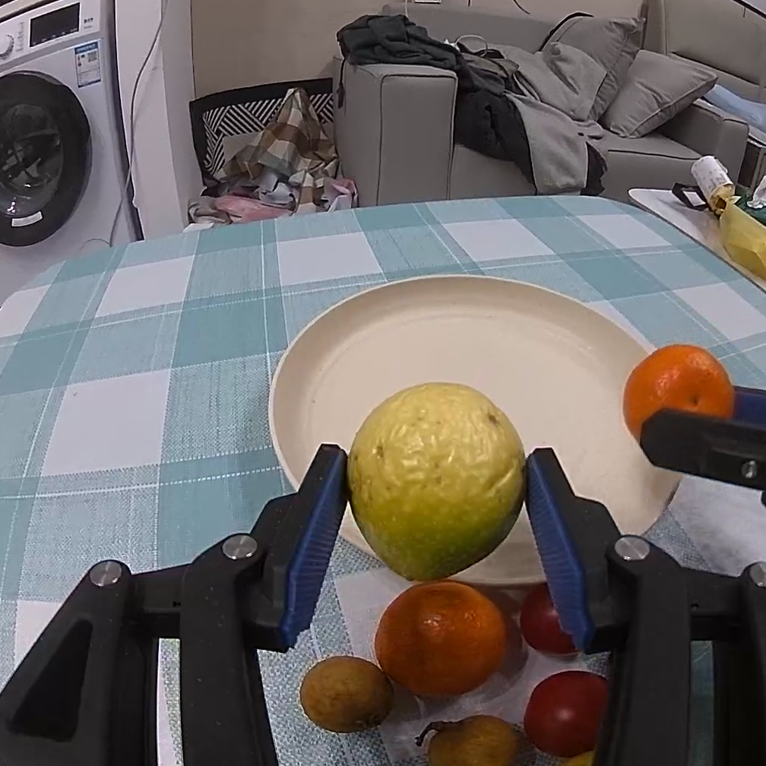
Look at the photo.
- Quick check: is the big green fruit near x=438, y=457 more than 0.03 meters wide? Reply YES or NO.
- YES
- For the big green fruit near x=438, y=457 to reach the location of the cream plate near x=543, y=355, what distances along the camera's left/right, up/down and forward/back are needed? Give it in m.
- Right: 0.063 meters, up: 0.016 meters and forward: 0.167 meters
